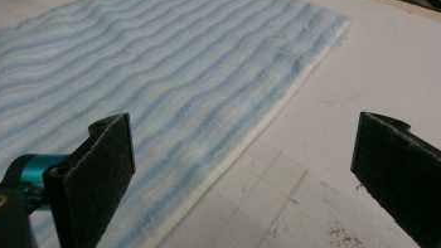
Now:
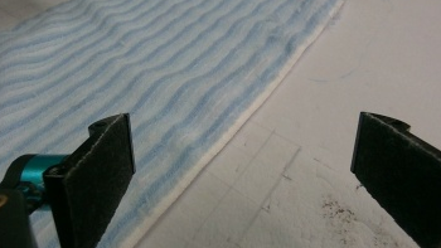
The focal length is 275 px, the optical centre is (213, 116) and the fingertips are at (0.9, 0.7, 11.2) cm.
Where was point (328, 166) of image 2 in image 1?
[334, 191]
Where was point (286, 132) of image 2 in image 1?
[293, 154]
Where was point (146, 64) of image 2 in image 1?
[152, 74]
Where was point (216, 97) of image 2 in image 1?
[223, 113]
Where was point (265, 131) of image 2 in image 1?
[272, 151]
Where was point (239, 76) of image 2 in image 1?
[247, 92]
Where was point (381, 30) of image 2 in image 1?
[386, 54]
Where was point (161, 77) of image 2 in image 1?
[168, 89]
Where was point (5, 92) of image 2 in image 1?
[5, 95]
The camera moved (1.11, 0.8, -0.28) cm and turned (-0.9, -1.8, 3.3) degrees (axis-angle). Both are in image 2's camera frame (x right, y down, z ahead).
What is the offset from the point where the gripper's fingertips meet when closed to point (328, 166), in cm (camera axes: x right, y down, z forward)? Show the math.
Match in image 1: (334, 191)
Lens distortion: small
With the camera's turn undone = (334, 191) rotated by (0.9, 1.8, -3.3) degrees = (348, 180)
Shift in x = 348 - 328 = 20 px
Pixels from centre = 348 - 213 = 135 px
Depth = (focal length * move right - pixels from centre * move ahead) / shift = (275 * 1.11 - 135 * (-0.28)) / 20 = (305.25 - (-37.8)) / 20 = 343.05 / 20 = 17.2 cm
Right of the camera = (x - centre x) * depth / focal length = (328 - 213) * 17.2 / 275 = 7.2 cm
Down from the camera = (y - centre y) * depth / focal length = (166 - 116) * 17.2 / 275 = 3.1 cm
Offset = (right, down, depth) - fingertips = (7.2, 3.1, 17.2) - (0.9, 0.7, 11.2) = (6.3, 2.4, 6.0) cm
Is that point where the fingertips would close? no
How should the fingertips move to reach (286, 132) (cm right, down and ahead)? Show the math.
Match in image 1: (293, 154)
Lens distortion: small
With the camera's turn undone = (293, 154) rotated by (0.9, 1.8, -3.3) degrees = (304, 145)
Shift in x = 304 - 286 = 18 px
Pixels from centre = 304 - 213 = 91 px
Depth = (focal length * move right - pixels from centre * move ahead) / shift = (275 * 1.11 - 91 * (-0.28)) / 18 = (305.25 - (-25.48)) / 18 = 330.73 / 18 = 18.4 cm
Right of the camera = (x - centre x) * depth / focal length = (286 - 213) * 18.4 / 275 = 4.9 cm
Down from the camera = (y - centre y) * depth / focal length = (132 - 116) * 18.4 / 275 = 1.1 cm
Offset = (right, down, depth) - fingertips = (4.9, 1.1, 18.4) - (0.9, 0.7, 11.2) = (4.0, 0.4, 7.2) cm
Is that point where the fingertips would close? no
